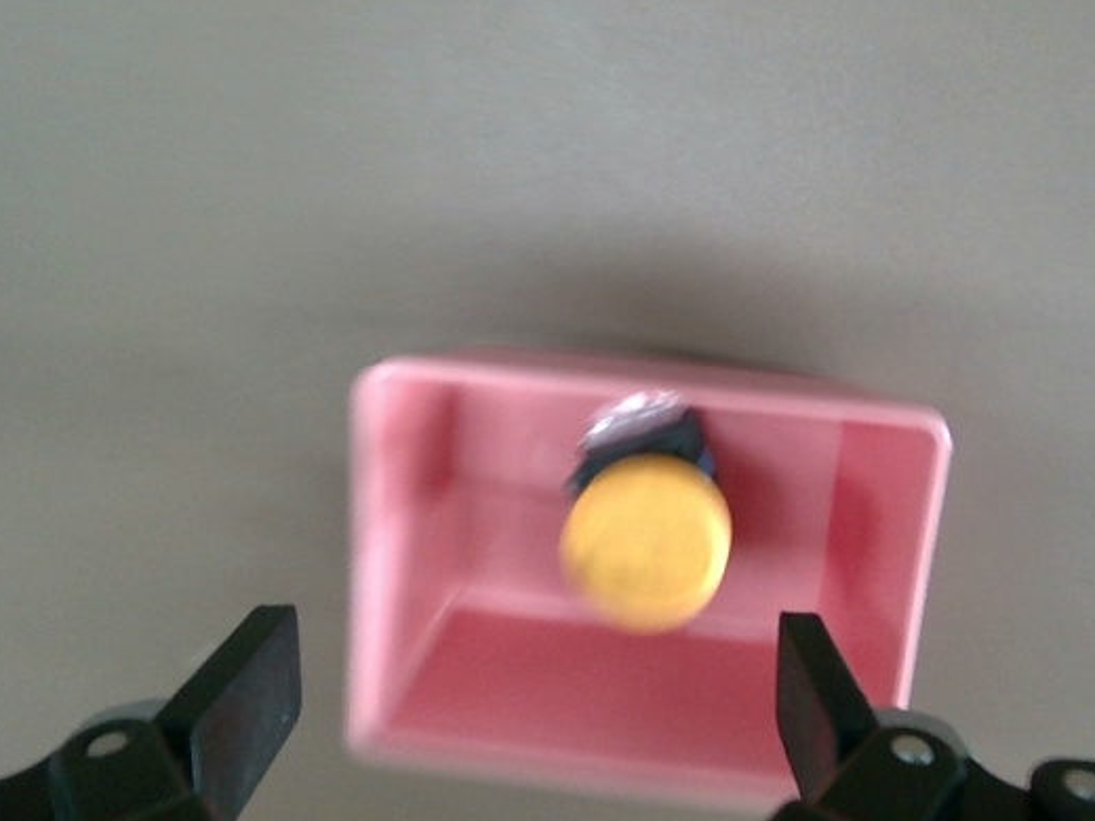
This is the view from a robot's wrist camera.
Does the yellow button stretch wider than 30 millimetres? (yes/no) yes
